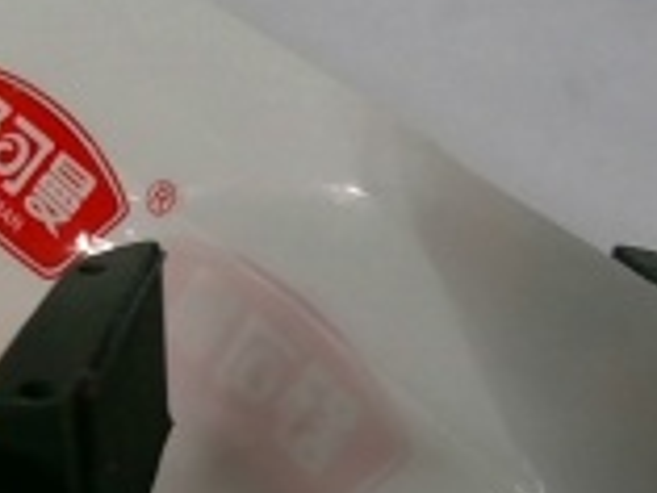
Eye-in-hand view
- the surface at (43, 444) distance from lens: 3in
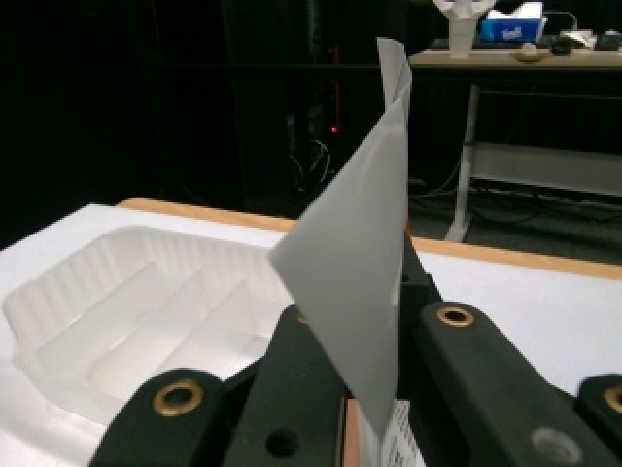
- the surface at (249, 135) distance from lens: 62in
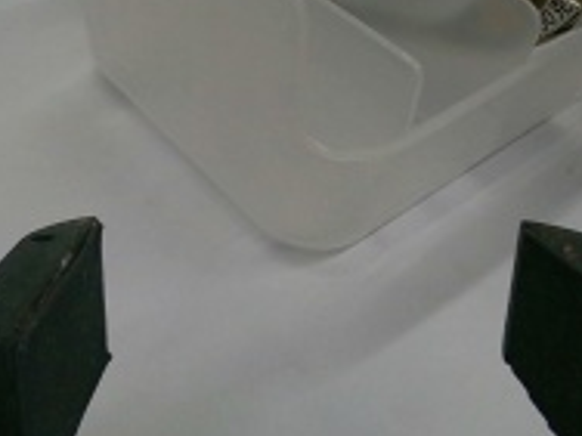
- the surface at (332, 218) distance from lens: 8in
